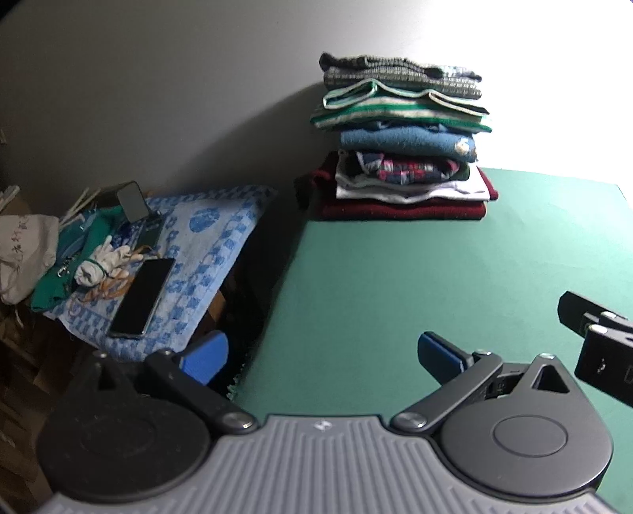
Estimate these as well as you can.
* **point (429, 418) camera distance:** 63 millimeters
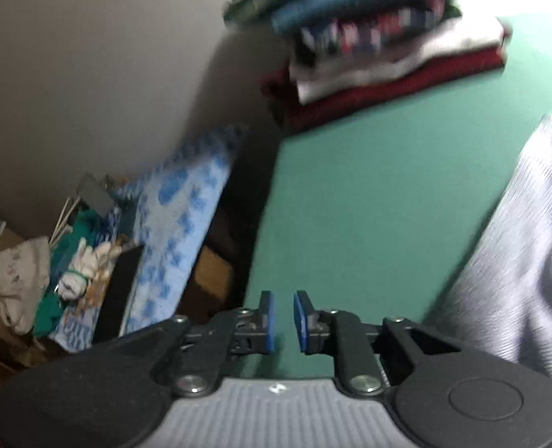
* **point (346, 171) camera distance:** 267 millimeters
